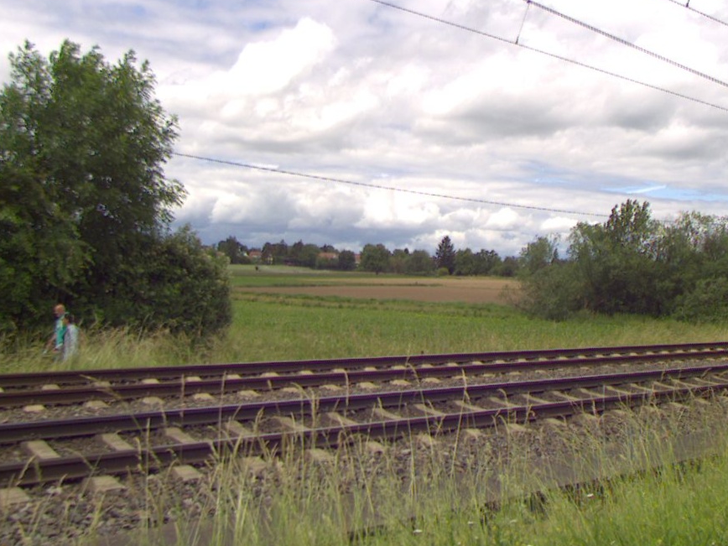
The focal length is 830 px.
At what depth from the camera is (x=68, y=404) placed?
9.36 meters

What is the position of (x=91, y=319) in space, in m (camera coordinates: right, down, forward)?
(-6.58, 1.08, 20.30)

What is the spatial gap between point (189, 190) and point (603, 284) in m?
52.1

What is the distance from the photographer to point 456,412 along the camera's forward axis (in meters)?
9.82

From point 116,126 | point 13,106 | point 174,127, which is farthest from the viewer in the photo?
point 174,127

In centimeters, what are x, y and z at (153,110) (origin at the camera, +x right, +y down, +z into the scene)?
(-531, -394, 2131)

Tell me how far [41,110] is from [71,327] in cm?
559

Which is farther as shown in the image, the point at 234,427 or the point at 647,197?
the point at 647,197

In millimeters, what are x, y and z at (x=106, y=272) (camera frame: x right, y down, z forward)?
(-6375, -11, 20903)

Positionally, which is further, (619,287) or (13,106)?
(619,287)

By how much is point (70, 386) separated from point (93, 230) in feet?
39.4

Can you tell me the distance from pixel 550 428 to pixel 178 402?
4.18 m

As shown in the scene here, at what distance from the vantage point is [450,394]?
1068cm

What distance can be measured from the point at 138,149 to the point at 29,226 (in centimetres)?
301

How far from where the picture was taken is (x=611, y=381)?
42.0 ft

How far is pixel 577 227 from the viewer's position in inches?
2760

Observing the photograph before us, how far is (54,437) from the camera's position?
7564 mm

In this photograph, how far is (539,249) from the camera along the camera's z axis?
235 feet

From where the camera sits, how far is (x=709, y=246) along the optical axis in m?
66.6

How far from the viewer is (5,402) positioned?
29.7ft

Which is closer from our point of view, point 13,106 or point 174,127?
point 13,106

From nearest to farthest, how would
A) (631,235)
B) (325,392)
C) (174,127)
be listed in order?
(325,392), (174,127), (631,235)

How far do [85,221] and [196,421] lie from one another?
43.3 ft
